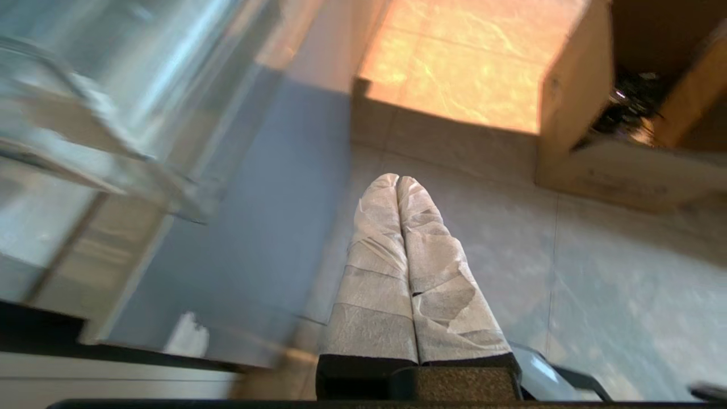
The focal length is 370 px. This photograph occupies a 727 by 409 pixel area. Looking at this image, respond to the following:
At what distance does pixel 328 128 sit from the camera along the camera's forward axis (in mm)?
774

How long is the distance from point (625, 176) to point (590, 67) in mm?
303

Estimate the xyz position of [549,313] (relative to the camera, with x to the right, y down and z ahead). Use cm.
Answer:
(51.3, 29.0, 101.6)

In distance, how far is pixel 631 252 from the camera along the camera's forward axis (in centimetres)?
107.9

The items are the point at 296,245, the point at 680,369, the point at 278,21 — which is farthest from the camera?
the point at 680,369

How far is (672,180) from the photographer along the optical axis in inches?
36.29

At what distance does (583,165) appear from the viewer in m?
0.998

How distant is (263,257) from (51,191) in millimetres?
319

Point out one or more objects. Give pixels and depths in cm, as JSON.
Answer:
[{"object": "drawer", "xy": [114, 113], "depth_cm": 23.5}]

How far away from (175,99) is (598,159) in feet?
3.308

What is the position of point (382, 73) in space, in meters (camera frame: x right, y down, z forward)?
(0.073, -0.512, 1.413)

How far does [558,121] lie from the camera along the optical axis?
106.3 centimetres

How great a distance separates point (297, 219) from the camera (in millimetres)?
706

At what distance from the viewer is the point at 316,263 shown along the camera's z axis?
100.3 centimetres

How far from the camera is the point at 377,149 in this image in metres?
1.263

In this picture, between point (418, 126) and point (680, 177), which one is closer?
point (680, 177)

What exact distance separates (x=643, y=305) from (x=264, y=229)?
3.473 ft

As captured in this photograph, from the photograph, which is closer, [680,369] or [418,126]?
[680,369]
